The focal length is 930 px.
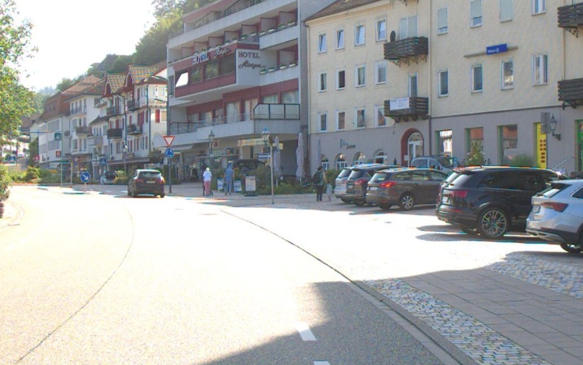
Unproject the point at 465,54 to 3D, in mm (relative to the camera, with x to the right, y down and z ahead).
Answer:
(10549, -7387, 55635)

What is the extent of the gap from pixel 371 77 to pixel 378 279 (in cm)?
5086

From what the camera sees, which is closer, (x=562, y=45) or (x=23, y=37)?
(x=23, y=37)

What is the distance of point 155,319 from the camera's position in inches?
399

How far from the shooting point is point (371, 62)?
64079 millimetres

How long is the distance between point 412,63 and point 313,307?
50149 millimetres

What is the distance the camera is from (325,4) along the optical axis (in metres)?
73.8

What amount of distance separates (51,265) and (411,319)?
331 inches

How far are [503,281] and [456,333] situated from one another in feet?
14.4

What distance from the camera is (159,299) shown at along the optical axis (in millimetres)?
11720

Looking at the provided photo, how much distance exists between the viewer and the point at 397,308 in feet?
35.9

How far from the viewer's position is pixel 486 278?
1388 centimetres

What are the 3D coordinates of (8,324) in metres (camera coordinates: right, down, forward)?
(-3.00, 1.44, 9.93)

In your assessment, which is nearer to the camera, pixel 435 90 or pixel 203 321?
pixel 203 321

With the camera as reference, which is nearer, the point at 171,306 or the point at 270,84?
the point at 171,306

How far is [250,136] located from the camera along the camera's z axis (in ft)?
253

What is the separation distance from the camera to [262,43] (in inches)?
3092

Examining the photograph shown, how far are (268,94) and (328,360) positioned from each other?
2769 inches

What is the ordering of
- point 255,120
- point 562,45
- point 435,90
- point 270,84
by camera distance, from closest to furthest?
point 562,45, point 435,90, point 255,120, point 270,84

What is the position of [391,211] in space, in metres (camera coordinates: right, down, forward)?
(3.66, 1.01, 33.78)

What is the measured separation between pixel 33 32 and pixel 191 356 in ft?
76.7

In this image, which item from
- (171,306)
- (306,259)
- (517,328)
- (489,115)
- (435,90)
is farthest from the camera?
(435,90)

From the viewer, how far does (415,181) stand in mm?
34077
